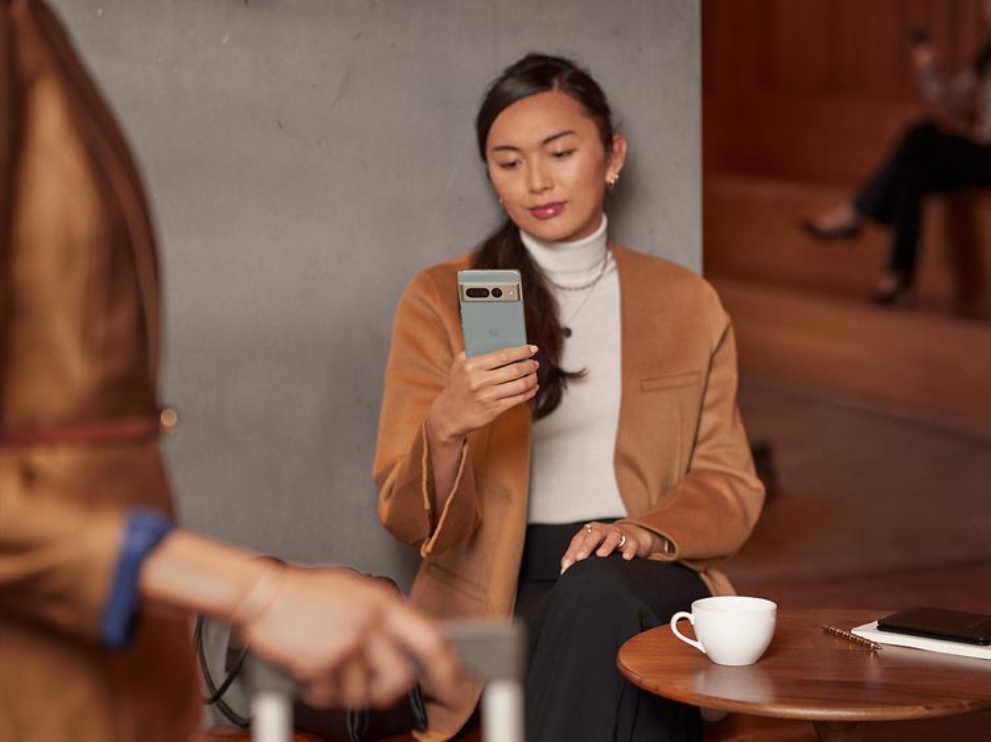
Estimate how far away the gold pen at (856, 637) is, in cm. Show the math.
Edge pixels: (823, 626), (882, 648)
Real span across the line of sight ≈ 8.0 cm
Span in pixels = √((882 - 823)² + (648 - 626)²) = 63 px
Focal length ≈ 2110 px
Depth = focal length × real span / span in pixels = 2110 × 8.0 / 63 = 267.9 cm
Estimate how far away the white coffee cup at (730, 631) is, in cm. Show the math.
Edge pixels: (669, 627), (776, 627)
Real span across the line of sight ≈ 12.8 cm
Span in pixels = 776 - 669 = 107 px
Depth = focal length × real span / span in pixels = 2110 × 12.8 / 107 = 252.4 cm
